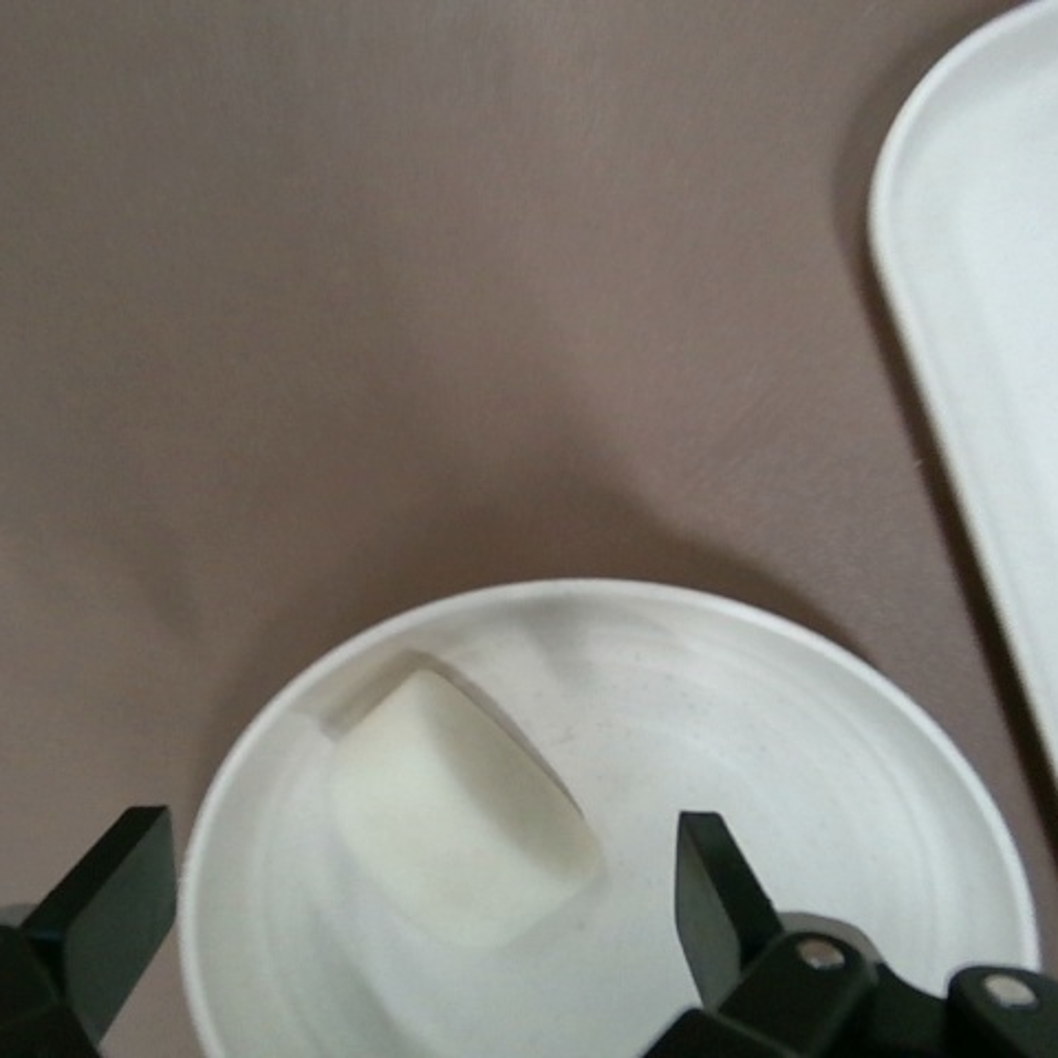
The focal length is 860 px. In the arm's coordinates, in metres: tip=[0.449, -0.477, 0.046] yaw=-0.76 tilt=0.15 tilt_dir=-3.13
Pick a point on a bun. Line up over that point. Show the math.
Bun: at (461, 803)
Spot straight below the gripper: (458, 751)
Gap right in the picture ≈ 0.000 m
Gap up in the picture ≈ -0.013 m
Picture right, in the arm's axes = (cos(yaw), sin(yaw)) = (cos(-0.76), sin(-0.76)) = (0.725, -0.689)
Picture up, in the arm's axes = (-sin(yaw), cos(yaw)) = (0.689, 0.725)
Move = gap right * picture right + gap up * picture up = 0.000 * (0.725, -0.689) + (-0.013) * (0.689, 0.725) = (-0.009, -0.009) m
Target = tip + move = (0.449, -0.477) + (-0.009, -0.009) = (0.440, -0.486) m
Distance to move = sqrt((-0.009)^2 + (-0.009)^2) = 0.013 m
Already lined up (within 0.02 m)? 0.013 < 0.02, so yes
